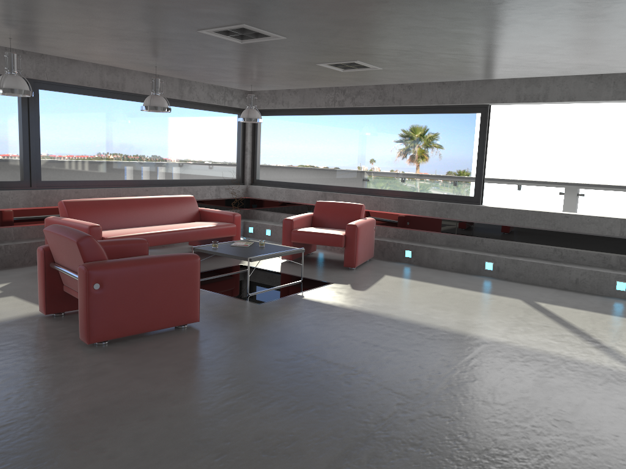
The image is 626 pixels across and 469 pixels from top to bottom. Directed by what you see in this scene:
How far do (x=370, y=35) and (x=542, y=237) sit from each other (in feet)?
14.4

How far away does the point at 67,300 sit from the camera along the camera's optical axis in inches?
200

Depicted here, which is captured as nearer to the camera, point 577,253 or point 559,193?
point 577,253

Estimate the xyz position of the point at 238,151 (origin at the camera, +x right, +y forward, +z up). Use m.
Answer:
(-1.47, 10.74, 1.65)

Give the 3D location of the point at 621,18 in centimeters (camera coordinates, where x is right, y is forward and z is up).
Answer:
(217, 382, 153)

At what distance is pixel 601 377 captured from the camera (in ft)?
13.6

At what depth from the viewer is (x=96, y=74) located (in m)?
7.97

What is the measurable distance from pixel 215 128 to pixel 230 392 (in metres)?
7.36

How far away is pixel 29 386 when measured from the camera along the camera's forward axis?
3.57m

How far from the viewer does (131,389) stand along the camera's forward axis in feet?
11.8

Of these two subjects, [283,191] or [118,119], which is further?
[283,191]

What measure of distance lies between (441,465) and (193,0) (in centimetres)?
340

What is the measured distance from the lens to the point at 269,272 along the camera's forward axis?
292 inches

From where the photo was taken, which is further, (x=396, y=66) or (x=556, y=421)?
(x=396, y=66)

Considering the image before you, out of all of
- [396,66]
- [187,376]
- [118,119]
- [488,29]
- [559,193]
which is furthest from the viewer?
[559,193]

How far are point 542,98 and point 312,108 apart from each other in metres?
4.02

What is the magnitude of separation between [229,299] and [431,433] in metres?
3.21

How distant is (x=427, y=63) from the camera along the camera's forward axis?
5916 millimetres

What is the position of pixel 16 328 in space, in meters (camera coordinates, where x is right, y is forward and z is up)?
(-2.56, 4.68, -0.81)

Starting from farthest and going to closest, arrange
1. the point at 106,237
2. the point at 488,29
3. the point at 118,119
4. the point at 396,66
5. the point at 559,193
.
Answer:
the point at 559,193 > the point at 118,119 > the point at 106,237 > the point at 396,66 > the point at 488,29

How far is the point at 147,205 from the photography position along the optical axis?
26.2 ft

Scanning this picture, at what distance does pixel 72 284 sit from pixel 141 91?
15.5 feet

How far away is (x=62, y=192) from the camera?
25.5 feet
